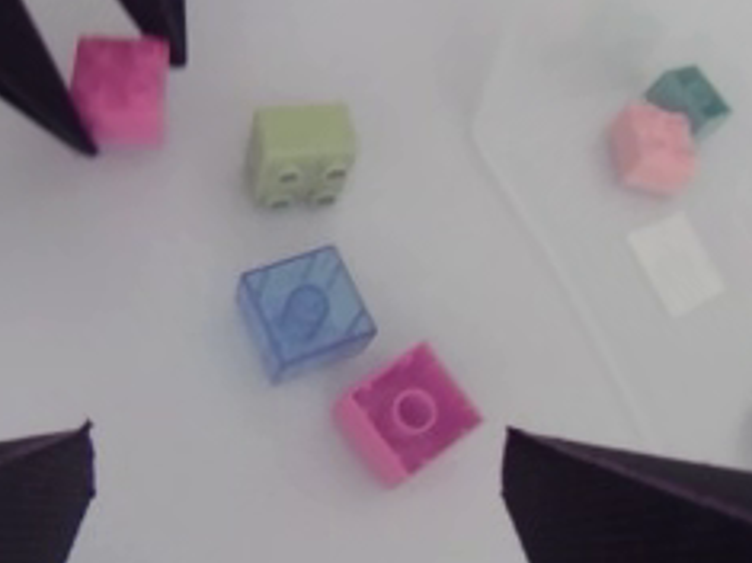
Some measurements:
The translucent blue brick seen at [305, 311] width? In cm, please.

About 3.3 cm

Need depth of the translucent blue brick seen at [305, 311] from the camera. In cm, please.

About 21.6 cm

